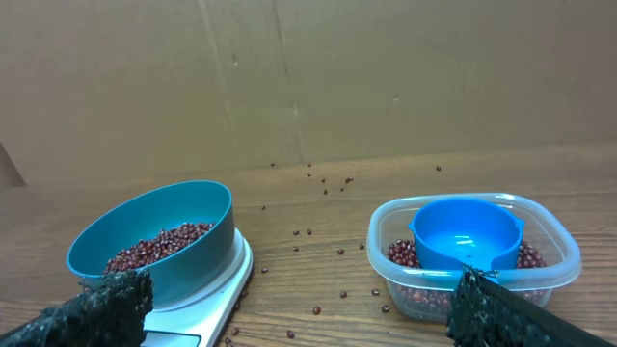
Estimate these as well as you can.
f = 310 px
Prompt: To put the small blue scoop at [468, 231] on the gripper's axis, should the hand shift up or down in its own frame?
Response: down

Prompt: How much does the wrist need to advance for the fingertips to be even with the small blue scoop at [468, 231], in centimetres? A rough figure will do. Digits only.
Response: 19

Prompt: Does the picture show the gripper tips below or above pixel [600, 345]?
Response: above

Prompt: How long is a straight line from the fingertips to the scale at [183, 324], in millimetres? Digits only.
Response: 263

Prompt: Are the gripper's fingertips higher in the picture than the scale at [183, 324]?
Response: yes

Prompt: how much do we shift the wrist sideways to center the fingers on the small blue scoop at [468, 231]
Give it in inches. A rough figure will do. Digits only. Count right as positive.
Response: 6

